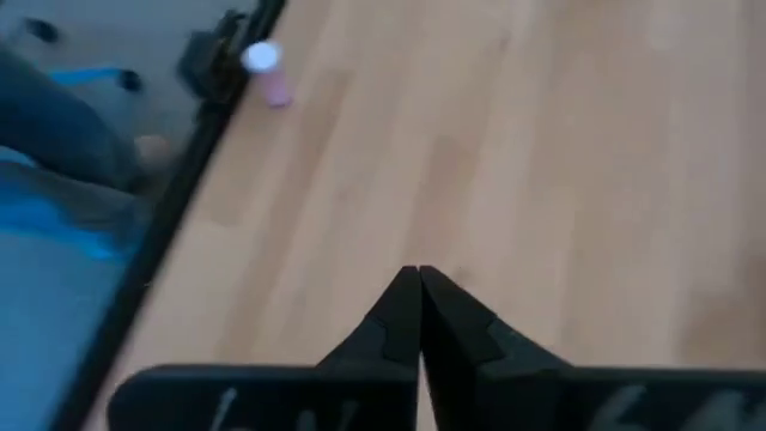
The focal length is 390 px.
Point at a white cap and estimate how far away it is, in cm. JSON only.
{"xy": [261, 55], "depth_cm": 31.7}
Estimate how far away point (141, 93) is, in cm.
131.0
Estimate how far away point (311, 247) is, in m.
0.334
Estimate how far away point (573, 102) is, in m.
0.378
